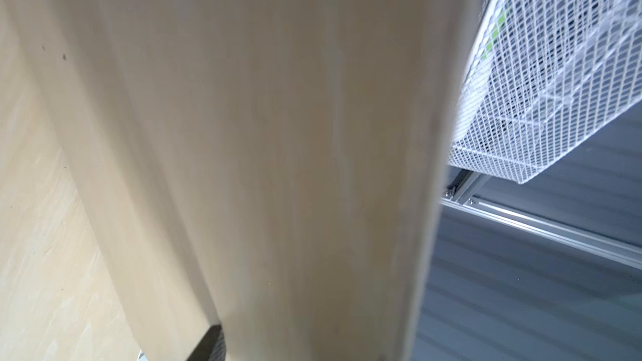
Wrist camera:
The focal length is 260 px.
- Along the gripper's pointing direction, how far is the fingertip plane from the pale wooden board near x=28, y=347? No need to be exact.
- Something like 106 millimetres.
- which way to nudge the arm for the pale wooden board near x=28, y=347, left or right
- Easy: left.
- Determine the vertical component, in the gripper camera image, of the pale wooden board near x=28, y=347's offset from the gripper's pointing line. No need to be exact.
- Jog 168 millimetres down.
